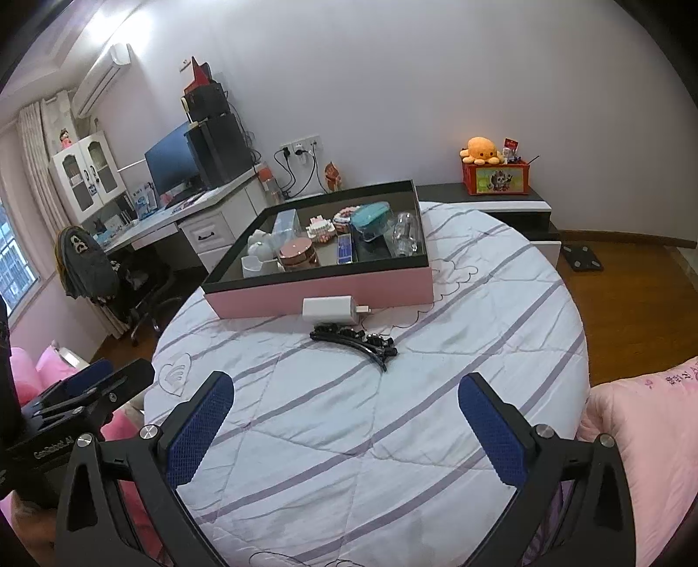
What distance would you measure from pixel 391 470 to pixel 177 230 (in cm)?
145.6

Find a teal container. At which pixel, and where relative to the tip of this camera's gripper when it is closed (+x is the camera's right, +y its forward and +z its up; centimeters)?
(370, 216), offset (3.3, 21.3, 14.5)

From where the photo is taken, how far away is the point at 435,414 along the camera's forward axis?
0.597 ft

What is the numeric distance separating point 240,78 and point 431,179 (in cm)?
124.7

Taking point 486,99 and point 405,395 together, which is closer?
point 405,395

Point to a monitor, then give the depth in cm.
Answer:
(172, 159), 130.3 cm

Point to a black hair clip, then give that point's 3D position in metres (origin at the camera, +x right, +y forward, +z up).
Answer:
[356,341], at (0.011, 0.251, -0.040)

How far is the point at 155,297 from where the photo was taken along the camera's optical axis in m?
1.691

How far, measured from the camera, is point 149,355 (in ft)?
4.924

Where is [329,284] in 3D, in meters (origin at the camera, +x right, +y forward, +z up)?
(-0.016, 0.278, 0.015)

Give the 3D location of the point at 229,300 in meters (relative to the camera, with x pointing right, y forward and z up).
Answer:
(-0.147, 0.323, -0.002)

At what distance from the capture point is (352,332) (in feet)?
0.853

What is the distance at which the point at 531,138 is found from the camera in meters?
0.992

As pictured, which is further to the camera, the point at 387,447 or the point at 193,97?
the point at 193,97

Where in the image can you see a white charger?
(330, 309)

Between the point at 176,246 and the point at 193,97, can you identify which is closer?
the point at 193,97

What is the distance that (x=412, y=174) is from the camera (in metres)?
1.331

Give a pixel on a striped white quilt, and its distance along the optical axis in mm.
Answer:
[349, 415], 202 mm

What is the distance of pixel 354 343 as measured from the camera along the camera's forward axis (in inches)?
9.91

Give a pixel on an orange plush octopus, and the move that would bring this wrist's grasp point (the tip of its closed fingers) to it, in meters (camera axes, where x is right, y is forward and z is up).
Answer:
(480, 151), offset (0.621, 0.851, 0.712)

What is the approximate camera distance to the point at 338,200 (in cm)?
45.1

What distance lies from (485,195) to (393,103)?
25.65 inches

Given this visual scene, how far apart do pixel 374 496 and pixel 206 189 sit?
1539 mm
